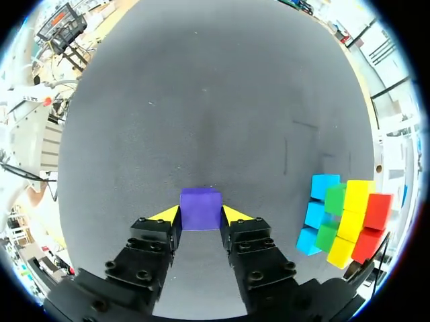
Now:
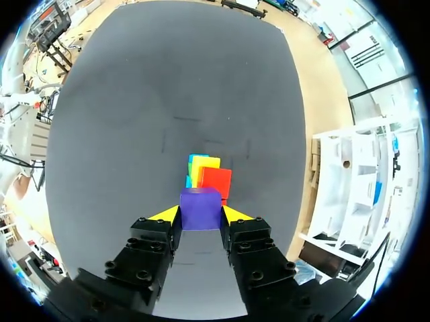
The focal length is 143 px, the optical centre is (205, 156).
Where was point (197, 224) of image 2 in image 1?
moved
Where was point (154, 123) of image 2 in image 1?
[269, 126]
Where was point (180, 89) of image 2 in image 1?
[288, 82]
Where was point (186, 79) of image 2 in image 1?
[290, 71]
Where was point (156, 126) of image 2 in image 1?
[274, 132]
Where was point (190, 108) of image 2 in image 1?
[306, 110]
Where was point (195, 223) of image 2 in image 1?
moved
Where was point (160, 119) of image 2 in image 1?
[276, 121]
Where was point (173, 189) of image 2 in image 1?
[293, 224]
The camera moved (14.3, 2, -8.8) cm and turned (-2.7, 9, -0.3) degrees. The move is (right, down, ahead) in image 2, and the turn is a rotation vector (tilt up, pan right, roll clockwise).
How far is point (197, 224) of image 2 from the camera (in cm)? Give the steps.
Match in image 1: it moved, so can't triangulate
Depth ≈ 10.6 cm
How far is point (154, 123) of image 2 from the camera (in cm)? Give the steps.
Match in image 1: (269, 126)
Lens distortion: too large to triangulate
Depth ≈ 24.4 cm
